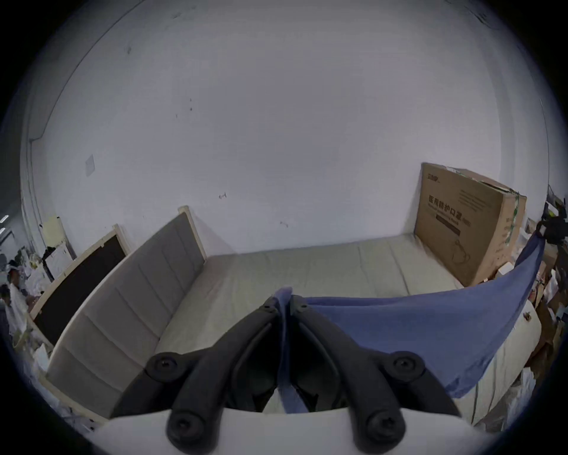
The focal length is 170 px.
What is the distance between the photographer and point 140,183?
869 mm

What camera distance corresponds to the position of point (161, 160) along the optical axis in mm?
810

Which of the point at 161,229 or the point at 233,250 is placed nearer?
the point at 161,229

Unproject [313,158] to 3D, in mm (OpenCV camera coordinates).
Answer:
(151, -362, 820)

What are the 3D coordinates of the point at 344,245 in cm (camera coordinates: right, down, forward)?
(37.1, 10.3, 99.5)

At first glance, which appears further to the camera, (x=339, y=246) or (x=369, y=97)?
(x=339, y=246)

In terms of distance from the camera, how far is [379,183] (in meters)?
0.862

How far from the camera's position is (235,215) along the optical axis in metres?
0.973

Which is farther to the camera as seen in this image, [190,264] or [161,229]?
[190,264]

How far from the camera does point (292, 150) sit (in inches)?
31.69

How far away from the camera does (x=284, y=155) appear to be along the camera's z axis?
816 mm

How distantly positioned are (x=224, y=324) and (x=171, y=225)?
0.575 metres

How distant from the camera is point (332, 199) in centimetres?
91.5

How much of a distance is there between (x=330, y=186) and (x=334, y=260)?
1.329 ft

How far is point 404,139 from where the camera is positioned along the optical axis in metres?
0.728

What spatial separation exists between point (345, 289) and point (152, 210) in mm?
1304

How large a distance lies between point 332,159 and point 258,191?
0.434 metres

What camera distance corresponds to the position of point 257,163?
837 mm

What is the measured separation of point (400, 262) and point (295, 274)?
1.904ft

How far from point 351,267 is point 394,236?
1.483 ft

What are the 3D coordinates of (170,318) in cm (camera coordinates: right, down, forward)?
(-54.9, 43.4, 61.6)
